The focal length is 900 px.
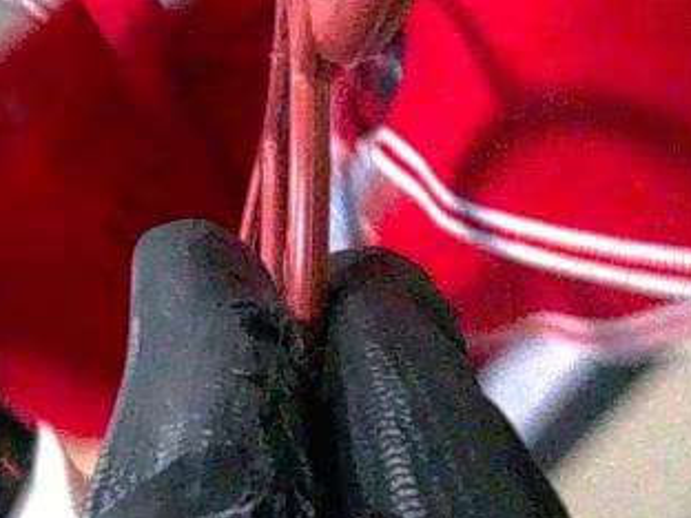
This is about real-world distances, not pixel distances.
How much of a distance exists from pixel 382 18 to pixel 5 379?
23.4cm

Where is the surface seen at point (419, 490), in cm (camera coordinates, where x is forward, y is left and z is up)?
(6.3, -0.5, -1.5)

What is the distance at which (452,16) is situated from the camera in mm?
208

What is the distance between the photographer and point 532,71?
0.201 metres

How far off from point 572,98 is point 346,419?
0.145m

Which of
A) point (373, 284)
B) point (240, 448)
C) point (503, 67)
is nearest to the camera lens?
point (240, 448)

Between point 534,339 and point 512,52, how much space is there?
77 millimetres

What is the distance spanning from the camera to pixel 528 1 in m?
0.201

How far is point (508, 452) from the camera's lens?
0.068 metres

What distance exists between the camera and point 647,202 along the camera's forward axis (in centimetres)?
19.7

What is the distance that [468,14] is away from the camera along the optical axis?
0.677 ft

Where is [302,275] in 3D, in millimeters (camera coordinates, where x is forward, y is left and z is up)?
(84, 4, -1)

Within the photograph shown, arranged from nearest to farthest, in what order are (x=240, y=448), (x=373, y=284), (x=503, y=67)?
(x=240, y=448) → (x=373, y=284) → (x=503, y=67)

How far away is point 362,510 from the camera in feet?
0.214

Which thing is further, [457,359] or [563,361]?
[563,361]

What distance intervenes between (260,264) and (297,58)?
0.020 meters

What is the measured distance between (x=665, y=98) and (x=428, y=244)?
0.221 feet

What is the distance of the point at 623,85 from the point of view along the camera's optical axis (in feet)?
0.643

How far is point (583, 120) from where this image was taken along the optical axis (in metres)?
0.200

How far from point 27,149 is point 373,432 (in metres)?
0.214

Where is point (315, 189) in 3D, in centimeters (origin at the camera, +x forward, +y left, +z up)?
(8.5, 0.3, 0.7)

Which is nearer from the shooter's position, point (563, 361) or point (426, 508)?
point (426, 508)

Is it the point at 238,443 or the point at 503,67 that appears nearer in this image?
the point at 238,443
